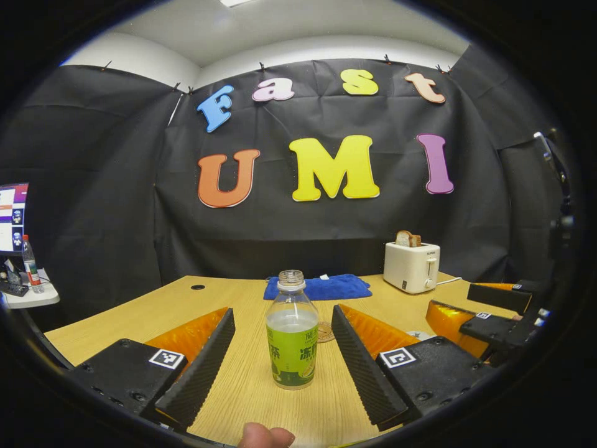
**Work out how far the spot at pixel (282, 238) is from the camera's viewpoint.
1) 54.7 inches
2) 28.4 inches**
2

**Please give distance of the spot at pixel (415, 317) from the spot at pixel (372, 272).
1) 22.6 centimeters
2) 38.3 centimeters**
2

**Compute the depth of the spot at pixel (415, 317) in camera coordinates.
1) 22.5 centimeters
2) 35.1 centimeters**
2

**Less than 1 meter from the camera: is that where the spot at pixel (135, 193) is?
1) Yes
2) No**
1

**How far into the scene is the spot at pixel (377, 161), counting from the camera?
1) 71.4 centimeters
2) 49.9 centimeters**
1

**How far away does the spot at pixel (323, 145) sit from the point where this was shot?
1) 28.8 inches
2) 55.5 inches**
1

